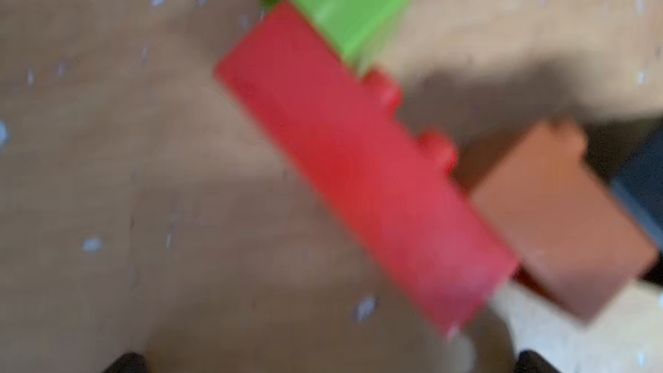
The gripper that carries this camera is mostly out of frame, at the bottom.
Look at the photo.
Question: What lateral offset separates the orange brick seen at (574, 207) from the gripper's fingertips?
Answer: Approximately 5.0 cm to the right.

